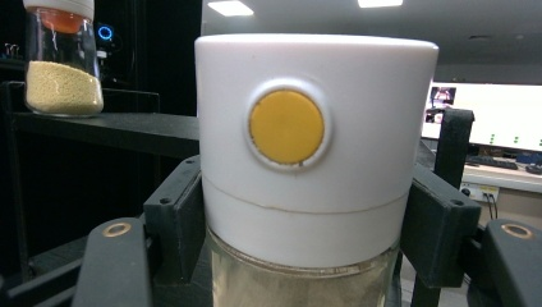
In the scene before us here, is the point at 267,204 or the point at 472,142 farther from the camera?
the point at 472,142

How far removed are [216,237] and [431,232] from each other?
0.185 ft

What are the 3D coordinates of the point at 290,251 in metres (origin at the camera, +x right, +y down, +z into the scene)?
(0.005, 0.022, 0.062)

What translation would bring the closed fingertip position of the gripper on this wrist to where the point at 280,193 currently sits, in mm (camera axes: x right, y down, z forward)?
(-7, 0, -54)

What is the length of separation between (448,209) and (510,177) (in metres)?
1.460

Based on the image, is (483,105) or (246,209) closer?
(246,209)

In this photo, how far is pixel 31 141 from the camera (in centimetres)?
92.9

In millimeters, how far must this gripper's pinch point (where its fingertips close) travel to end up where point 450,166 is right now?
73

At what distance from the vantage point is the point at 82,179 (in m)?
1.056

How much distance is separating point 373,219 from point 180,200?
48 millimetres

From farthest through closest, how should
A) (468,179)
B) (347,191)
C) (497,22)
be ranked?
(497,22), (468,179), (347,191)

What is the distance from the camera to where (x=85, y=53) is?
0.252 m

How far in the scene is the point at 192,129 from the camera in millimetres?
230

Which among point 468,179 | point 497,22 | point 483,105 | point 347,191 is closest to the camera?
point 347,191

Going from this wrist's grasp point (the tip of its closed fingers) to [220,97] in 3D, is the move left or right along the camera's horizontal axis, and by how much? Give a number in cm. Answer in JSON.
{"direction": "left", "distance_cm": 1.9}

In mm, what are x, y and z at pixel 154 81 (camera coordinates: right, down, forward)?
(-580, -369, 1387)

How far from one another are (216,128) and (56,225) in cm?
124.3

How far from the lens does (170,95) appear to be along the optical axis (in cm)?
139.6

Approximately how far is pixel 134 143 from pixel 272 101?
174 millimetres

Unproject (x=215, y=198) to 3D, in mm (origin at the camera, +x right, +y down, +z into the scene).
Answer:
(-14, 11, 69)

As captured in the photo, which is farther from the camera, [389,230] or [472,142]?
[472,142]

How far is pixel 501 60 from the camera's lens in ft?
15.540

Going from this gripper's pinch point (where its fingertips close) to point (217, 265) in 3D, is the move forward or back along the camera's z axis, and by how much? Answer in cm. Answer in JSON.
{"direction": "back", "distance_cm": 3.6}

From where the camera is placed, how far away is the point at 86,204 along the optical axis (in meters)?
1.076

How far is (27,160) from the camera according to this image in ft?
3.018

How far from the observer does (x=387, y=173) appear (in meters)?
0.061

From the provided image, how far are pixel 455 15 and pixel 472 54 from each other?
5.170ft
